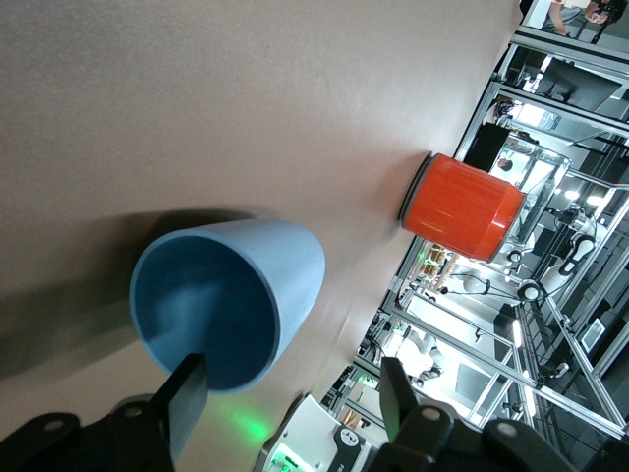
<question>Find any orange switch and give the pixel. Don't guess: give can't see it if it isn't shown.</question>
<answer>can't see it</answer>
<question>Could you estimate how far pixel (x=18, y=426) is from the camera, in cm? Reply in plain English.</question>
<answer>Depth: 15.5 cm.</answer>
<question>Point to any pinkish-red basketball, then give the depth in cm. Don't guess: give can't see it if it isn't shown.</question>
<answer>can't see it</answer>
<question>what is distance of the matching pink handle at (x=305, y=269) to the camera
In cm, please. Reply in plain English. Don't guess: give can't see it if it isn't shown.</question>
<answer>can't see it</answer>
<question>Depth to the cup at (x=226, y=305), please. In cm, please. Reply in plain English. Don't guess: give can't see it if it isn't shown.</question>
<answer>That's 21.6 cm.</answer>
